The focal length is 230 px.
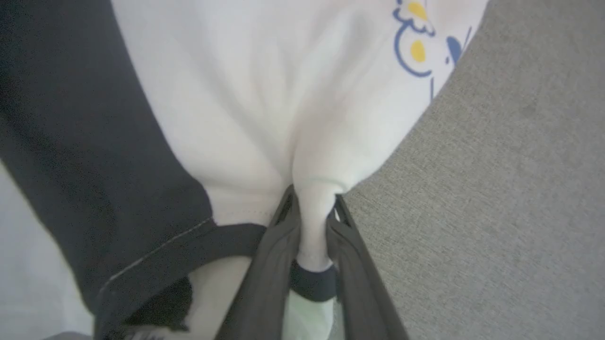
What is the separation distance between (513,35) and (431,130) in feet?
0.263

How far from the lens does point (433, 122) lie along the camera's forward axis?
0.371ft

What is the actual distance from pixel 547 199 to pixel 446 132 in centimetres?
7.6

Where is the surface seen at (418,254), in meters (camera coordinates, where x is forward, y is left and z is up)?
(0.113, -0.057, -0.042)

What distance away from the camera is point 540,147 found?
0.412 ft

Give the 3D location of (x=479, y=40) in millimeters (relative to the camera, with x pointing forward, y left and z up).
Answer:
(120, -95, 69)

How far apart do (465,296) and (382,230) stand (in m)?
0.061

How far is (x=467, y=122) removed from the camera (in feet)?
0.384

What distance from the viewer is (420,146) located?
0.368ft

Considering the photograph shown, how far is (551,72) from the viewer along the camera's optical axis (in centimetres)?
13.0

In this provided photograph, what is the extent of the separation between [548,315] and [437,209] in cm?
10.5

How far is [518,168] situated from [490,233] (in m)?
0.039

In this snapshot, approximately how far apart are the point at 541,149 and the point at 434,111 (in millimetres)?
74

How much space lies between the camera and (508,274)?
0.122 meters

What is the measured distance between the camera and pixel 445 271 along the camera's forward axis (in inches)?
4.55

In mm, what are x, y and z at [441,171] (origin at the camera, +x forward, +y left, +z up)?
(114, -69, -1)

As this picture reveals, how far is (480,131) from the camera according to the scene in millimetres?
118

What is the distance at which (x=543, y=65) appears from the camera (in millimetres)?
129
